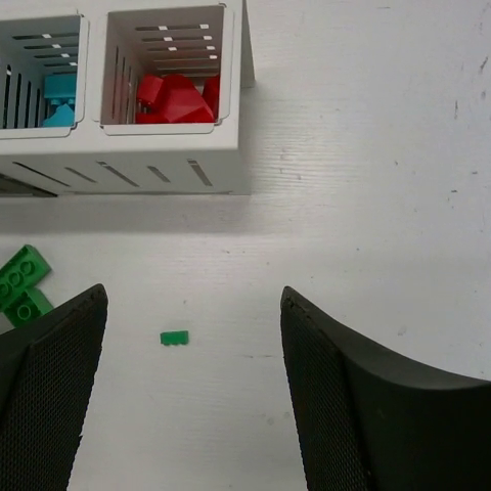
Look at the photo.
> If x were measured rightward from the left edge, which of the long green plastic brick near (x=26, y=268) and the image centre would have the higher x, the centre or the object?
the centre
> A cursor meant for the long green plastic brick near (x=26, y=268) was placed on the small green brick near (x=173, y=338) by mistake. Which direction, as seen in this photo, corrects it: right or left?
left
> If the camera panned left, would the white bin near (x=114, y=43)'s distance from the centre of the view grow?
no
